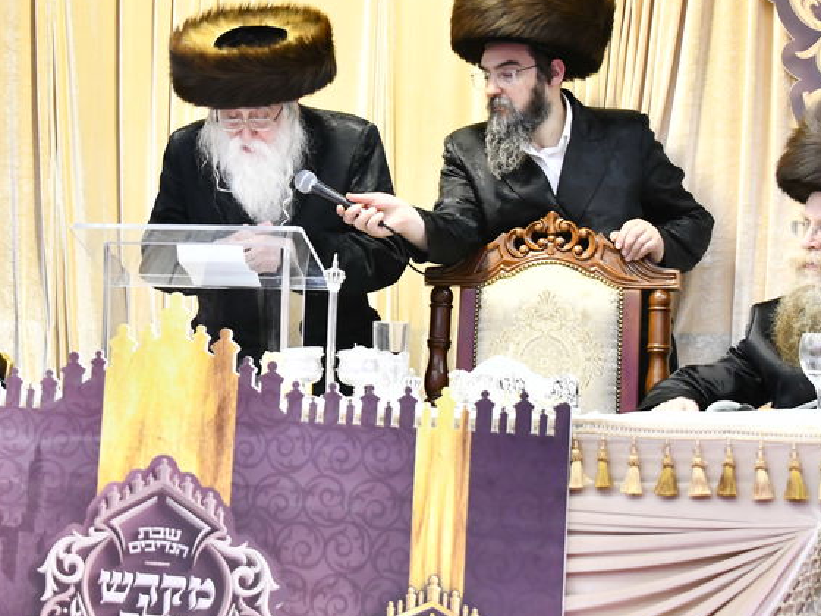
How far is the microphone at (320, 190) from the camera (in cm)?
540.0
